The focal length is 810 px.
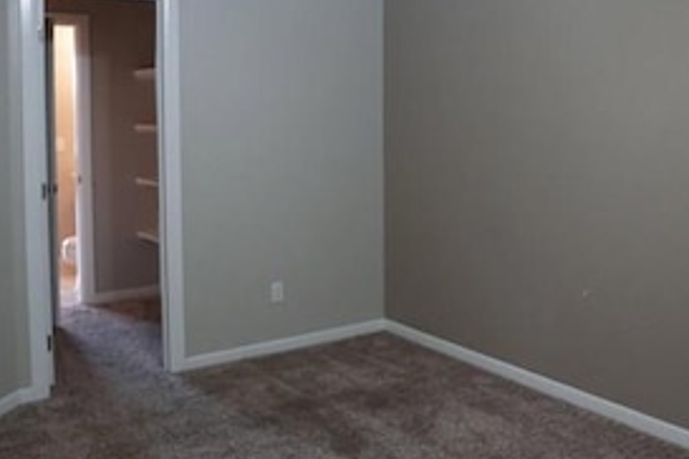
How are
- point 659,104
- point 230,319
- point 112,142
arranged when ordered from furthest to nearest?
point 112,142 > point 230,319 > point 659,104

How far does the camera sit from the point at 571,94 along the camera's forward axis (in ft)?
12.1

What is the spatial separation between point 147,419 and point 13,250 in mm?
1020

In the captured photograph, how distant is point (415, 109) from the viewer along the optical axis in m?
4.72

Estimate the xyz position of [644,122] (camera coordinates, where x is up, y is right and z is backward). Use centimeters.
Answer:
(47, 131, -336)

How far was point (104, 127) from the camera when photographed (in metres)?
6.23

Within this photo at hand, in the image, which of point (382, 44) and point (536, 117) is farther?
point (382, 44)

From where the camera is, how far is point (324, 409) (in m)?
3.97

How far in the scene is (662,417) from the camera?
3445mm

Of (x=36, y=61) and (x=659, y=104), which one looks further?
(x=36, y=61)

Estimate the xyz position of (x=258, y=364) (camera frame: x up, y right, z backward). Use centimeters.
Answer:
(-73, -45, -466)

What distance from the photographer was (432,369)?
14.6 ft

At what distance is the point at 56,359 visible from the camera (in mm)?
4908

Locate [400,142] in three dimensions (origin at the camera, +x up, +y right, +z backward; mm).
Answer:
(538, 349, -4875)

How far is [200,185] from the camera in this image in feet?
14.8

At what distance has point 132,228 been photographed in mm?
6395

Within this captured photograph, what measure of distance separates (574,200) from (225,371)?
2090 millimetres

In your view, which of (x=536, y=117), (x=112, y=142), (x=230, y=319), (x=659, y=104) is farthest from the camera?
(x=112, y=142)

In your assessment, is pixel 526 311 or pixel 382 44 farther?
pixel 382 44

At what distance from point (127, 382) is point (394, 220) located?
1735 millimetres

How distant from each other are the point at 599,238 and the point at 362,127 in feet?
5.95

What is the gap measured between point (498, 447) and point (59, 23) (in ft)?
15.0

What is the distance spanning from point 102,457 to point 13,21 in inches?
79.1
